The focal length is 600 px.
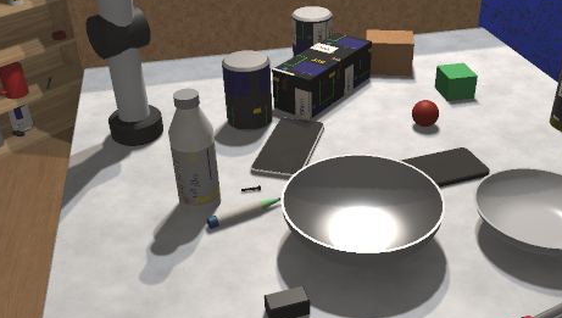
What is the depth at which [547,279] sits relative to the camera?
0.659m

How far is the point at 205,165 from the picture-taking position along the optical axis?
2.454 ft

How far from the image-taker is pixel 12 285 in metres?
1.686

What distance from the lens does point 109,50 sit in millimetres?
841

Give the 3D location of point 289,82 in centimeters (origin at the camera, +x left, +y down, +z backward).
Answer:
(-1.4, -12.4, -97.2)

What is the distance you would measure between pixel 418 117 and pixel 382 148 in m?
0.083

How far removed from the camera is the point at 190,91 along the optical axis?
72.3 centimetres

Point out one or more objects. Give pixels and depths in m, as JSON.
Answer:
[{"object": "bowl", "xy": [362, 210], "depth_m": 0.770}, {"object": "can", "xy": [248, 90], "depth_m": 0.916}, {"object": "block", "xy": [455, 82], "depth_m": 1.004}]

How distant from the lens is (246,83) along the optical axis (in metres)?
0.909

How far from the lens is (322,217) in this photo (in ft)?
2.485

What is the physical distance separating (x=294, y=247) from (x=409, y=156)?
0.260 m

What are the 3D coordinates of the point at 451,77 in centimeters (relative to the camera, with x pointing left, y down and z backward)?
(-28.9, -13.8, -100.4)

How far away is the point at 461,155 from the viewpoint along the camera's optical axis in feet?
2.833

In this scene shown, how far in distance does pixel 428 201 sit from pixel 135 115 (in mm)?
460

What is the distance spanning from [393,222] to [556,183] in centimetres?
22.3
